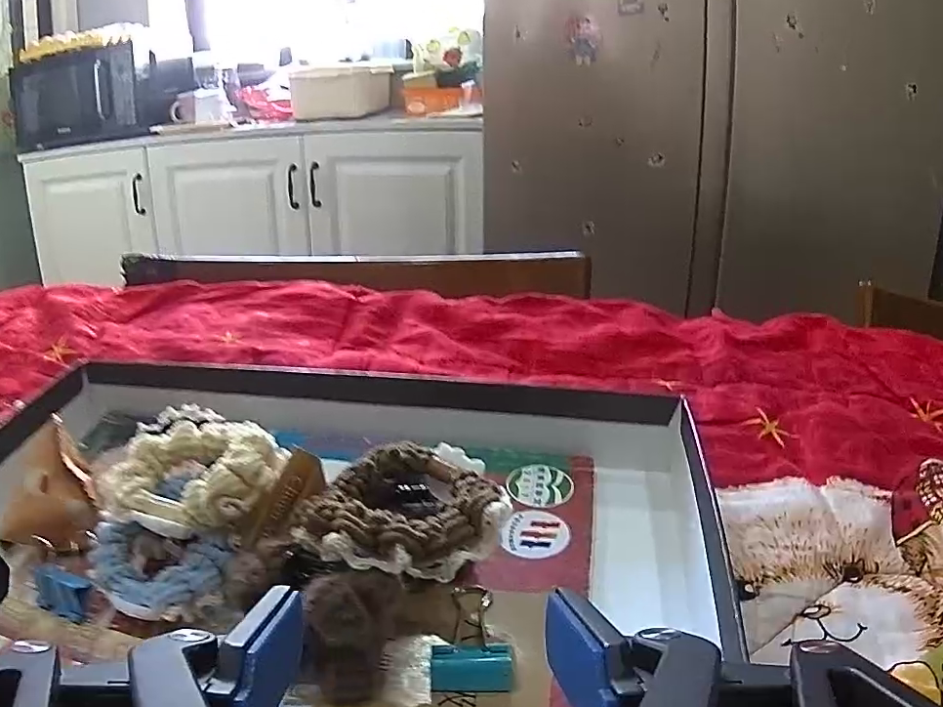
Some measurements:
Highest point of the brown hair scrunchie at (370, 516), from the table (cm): 5.5
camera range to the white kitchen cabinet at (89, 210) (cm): 183.1
